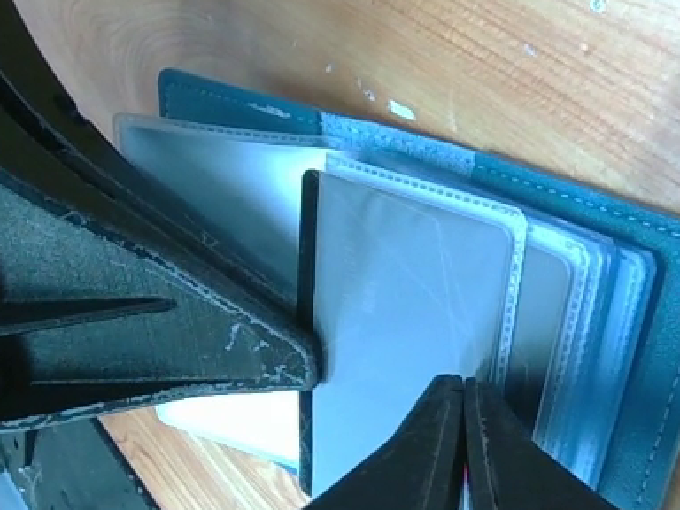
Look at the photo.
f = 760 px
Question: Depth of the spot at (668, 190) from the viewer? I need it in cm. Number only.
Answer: 12.4

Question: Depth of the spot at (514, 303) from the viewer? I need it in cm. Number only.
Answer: 14.0

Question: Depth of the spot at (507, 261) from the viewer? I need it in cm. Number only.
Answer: 14.0

